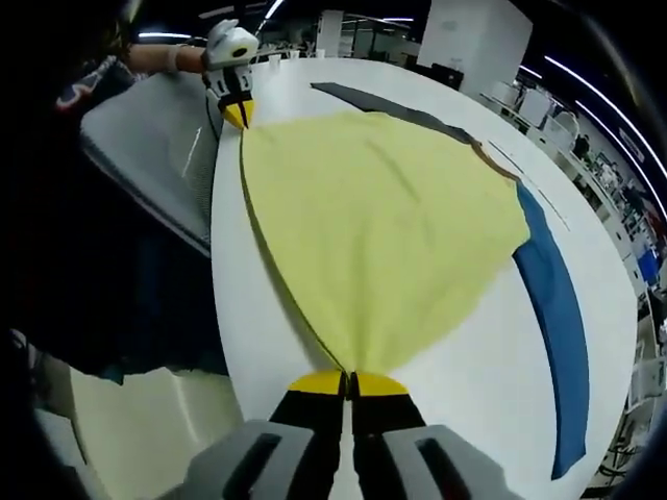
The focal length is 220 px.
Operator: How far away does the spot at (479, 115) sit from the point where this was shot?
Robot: 567 mm.
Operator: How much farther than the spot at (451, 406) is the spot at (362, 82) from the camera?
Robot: 404 mm.
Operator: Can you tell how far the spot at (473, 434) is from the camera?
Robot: 99 mm.
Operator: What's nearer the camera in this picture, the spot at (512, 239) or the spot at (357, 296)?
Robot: The spot at (357, 296).
